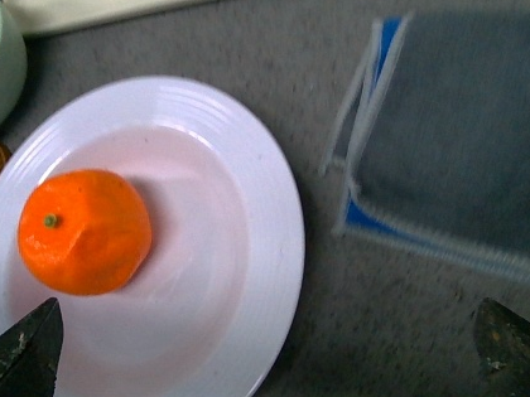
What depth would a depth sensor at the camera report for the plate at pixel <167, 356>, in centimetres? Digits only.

27.0

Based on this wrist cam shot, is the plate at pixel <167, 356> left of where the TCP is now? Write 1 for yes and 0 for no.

1

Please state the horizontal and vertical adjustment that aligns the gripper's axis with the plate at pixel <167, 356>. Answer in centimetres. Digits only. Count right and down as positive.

(-3.5, 13.9)

